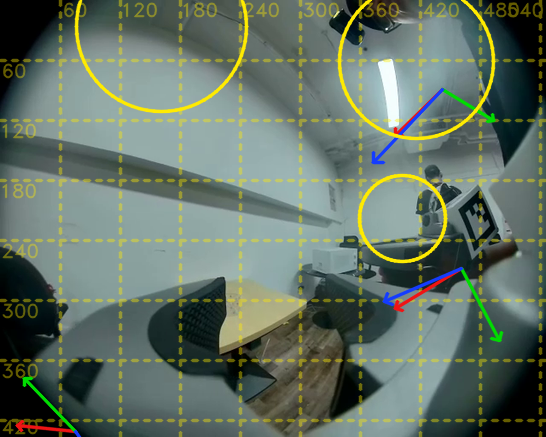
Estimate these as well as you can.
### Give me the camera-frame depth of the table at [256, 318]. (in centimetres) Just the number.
48.5

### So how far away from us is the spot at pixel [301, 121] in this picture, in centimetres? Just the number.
186.7

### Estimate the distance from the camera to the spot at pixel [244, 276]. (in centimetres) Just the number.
106.9

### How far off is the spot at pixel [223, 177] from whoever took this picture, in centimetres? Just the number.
84.4

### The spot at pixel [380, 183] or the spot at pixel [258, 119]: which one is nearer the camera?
spot at pixel [258, 119]

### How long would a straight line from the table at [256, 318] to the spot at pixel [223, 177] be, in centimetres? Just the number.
85.9

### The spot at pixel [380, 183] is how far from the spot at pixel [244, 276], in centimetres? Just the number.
336.0

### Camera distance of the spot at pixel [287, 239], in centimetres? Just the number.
154.3

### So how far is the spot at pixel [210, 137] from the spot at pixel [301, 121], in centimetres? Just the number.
177.9

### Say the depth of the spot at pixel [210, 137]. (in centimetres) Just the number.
77.0

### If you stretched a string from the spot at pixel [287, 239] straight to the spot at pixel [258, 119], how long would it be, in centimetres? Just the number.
137.7

